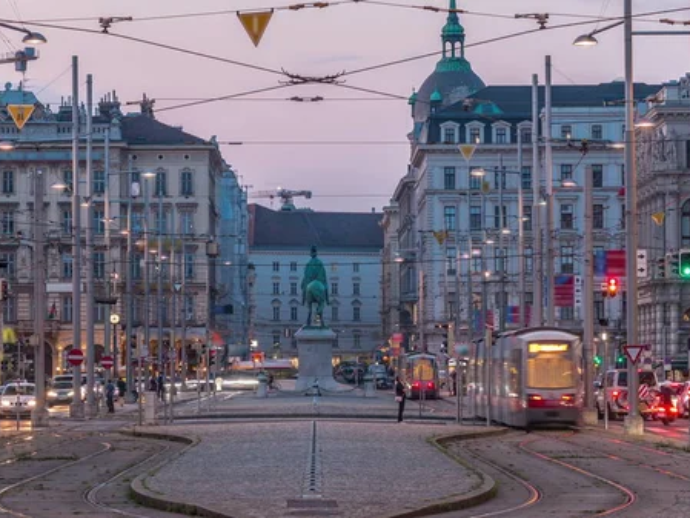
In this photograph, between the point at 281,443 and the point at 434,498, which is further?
the point at 281,443

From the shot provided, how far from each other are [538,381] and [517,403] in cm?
114

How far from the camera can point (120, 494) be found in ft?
95.4

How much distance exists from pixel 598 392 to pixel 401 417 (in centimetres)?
1850

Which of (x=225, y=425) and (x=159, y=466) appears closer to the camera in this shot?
(x=159, y=466)

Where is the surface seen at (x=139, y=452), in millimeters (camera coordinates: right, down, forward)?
(-4732, 4450, 43552)

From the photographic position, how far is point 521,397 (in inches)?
2284

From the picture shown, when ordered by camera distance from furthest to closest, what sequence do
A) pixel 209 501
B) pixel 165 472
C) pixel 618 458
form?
pixel 618 458 → pixel 165 472 → pixel 209 501

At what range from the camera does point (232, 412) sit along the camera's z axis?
7400 centimetres

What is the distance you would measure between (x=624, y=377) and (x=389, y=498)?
50.0m

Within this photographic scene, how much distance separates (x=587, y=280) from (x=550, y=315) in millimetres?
10482

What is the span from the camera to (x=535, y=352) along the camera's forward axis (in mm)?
58136

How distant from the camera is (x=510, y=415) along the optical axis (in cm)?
5966

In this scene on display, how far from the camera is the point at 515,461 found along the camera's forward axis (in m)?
39.1

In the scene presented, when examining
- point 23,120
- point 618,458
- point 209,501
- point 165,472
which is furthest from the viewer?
point 23,120

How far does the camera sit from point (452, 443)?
47.8m

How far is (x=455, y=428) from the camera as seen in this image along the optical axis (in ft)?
183

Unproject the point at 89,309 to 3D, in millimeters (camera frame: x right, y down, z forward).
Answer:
(-10094, 2007, 74968)

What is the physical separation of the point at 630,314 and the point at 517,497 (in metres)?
26.3

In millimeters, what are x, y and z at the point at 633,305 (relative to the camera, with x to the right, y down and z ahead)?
(8164, 1303, 53799)

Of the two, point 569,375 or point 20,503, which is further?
point 569,375

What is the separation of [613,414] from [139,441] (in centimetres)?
3072

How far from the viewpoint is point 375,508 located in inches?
954
